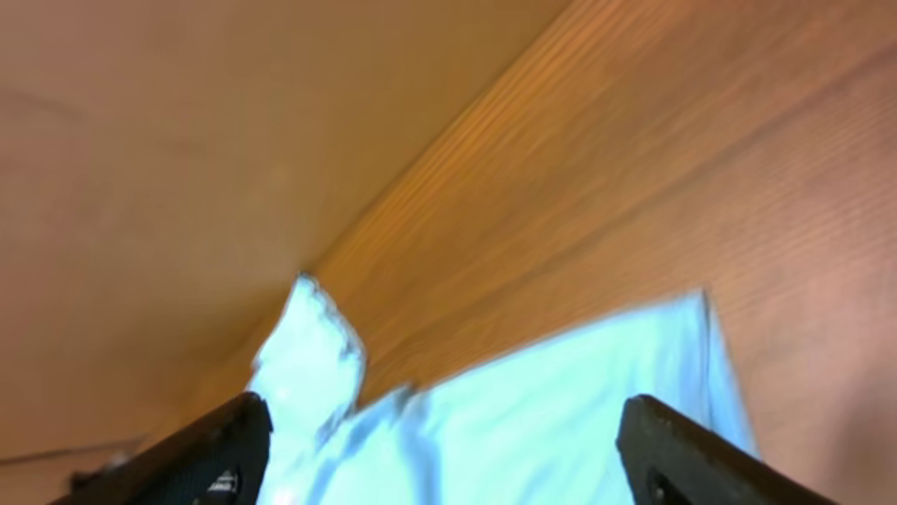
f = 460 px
Along the camera's viewing axis, the cloth at column 494, row 439 is 12 inches out.
In this image, the cloth at column 494, row 439 sits on the gripper's right.
